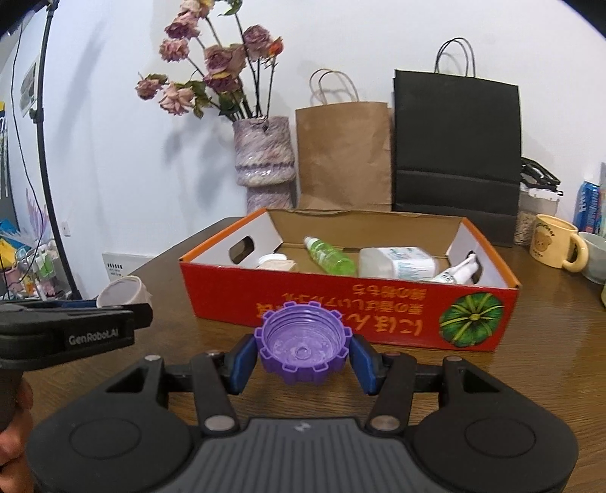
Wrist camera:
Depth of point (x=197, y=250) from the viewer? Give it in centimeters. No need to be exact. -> about 30 cm
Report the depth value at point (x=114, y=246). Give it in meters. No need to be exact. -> about 1.00 m
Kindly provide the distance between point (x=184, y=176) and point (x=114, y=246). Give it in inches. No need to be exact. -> about 21 in
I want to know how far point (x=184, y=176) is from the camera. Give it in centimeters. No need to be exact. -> about 75 cm
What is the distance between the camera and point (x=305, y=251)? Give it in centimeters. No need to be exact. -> about 46 cm
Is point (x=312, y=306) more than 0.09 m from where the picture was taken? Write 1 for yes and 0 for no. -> 1
